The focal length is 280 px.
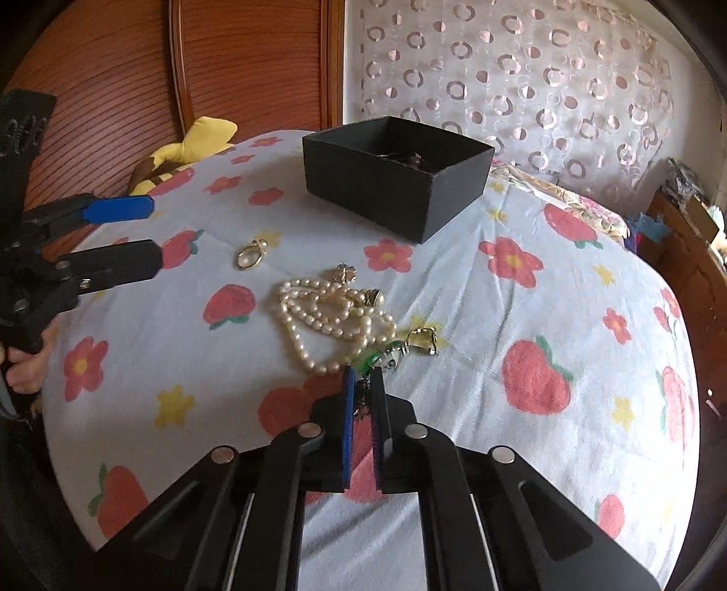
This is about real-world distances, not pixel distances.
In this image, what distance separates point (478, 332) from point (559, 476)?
9.5cm

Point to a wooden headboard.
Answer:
(255,69)

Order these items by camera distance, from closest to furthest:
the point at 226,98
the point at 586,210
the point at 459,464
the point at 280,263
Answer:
the point at 459,464, the point at 280,263, the point at 226,98, the point at 586,210

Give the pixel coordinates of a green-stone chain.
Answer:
(370,359)

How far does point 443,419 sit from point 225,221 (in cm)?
22.5

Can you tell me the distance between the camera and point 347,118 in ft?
6.383

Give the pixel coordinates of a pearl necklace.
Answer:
(326, 314)

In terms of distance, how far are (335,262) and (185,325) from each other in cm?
10.6

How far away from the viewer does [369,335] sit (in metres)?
0.143

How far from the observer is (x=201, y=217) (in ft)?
0.737

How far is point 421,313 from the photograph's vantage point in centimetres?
15.7

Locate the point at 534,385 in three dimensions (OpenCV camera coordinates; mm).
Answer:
(93, 43, 127)

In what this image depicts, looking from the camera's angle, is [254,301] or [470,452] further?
[254,301]

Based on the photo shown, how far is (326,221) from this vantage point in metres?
0.214

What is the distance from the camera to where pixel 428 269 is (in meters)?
0.181

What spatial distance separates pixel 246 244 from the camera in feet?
0.644

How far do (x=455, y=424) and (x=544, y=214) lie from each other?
0.256 m

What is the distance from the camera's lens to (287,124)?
95.7 centimetres

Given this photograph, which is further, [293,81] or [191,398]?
[293,81]

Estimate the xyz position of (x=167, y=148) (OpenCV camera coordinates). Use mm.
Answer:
(-463, -376, 466)
